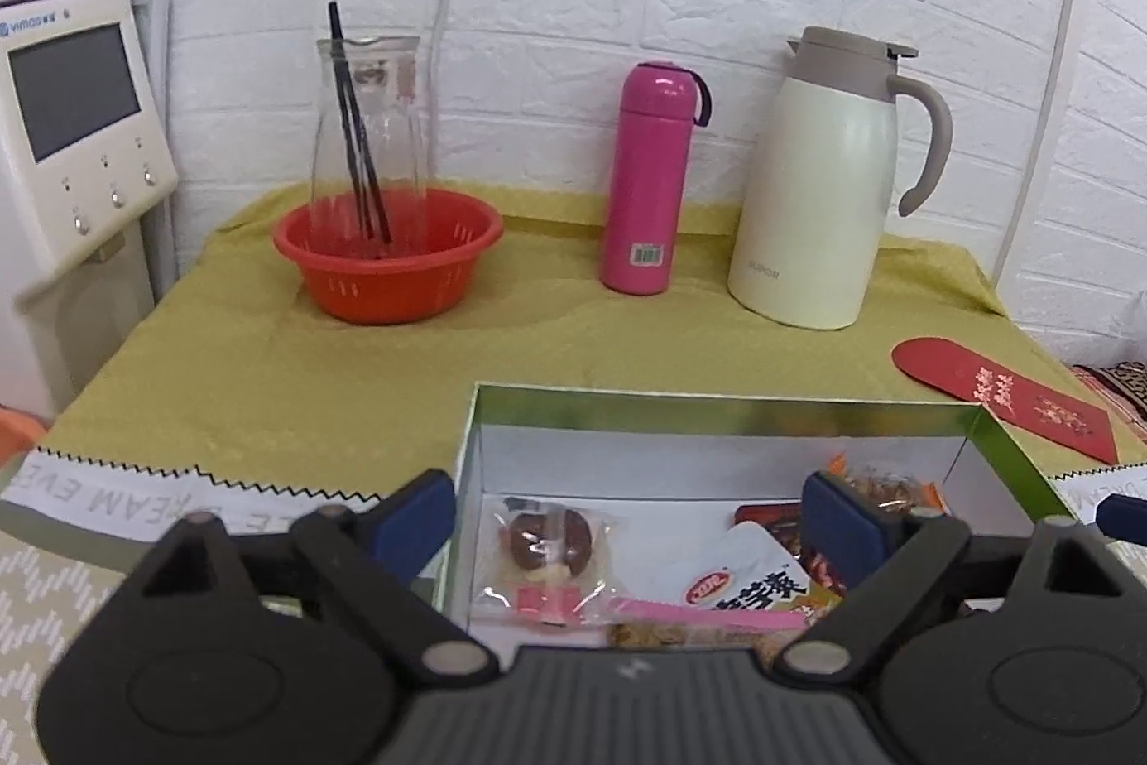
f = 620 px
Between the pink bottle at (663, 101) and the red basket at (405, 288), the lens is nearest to the red basket.
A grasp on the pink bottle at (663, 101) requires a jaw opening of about sixty-one millimetres.
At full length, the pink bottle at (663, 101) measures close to two hundred two millimetres.
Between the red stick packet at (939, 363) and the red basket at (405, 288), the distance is four hundred forty-one millimetres.
